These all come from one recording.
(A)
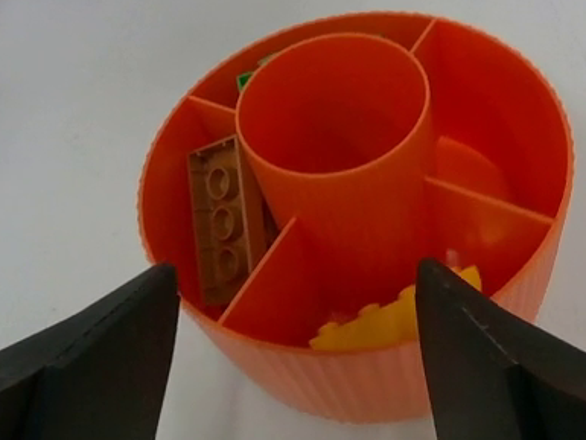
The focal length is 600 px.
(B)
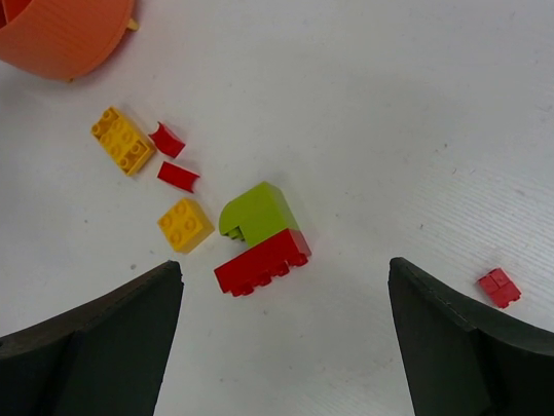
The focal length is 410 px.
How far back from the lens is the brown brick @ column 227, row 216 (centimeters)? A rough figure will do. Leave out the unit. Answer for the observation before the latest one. 24
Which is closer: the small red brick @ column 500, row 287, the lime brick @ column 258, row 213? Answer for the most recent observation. small red brick
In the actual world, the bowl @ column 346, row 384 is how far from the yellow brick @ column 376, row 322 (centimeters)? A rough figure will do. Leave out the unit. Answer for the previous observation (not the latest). 2
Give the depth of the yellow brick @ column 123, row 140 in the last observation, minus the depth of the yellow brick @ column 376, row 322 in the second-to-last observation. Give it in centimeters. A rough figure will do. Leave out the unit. 17
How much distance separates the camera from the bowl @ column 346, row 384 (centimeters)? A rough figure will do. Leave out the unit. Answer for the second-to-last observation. 18
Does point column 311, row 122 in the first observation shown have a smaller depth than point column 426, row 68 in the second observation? Yes.
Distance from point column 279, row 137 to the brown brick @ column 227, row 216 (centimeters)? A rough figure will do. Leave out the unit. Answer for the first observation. 4
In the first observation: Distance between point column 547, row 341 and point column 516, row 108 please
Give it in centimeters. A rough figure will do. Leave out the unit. 15
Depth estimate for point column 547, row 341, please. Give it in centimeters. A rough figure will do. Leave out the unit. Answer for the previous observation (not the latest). 9
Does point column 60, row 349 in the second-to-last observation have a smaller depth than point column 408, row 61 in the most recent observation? Yes.
